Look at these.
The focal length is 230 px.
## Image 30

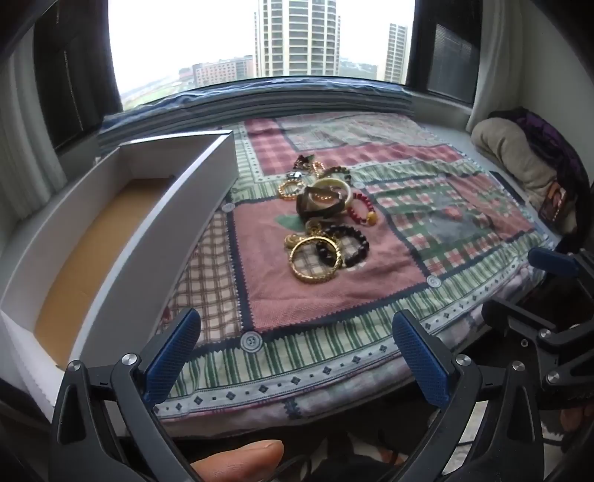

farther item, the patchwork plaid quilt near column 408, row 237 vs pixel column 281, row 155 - pixel column 281, row 155
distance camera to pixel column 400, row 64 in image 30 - 0.739 m
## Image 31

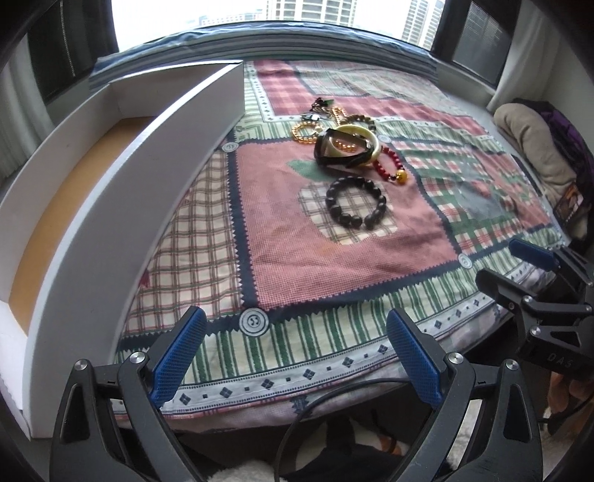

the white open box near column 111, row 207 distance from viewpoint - 0.130 m
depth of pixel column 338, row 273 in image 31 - 0.199 m
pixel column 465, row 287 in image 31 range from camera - 0.205 m
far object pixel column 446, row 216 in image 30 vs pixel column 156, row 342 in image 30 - pixel column 446, row 216 in image 30
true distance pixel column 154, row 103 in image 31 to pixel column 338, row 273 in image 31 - 0.438 m
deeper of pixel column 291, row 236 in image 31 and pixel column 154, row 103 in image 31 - pixel column 154, row 103 in image 31
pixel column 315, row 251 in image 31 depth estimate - 0.217 m
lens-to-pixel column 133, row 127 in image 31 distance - 0.317 m
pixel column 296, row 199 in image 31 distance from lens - 0.249 m
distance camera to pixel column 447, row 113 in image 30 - 0.802 m
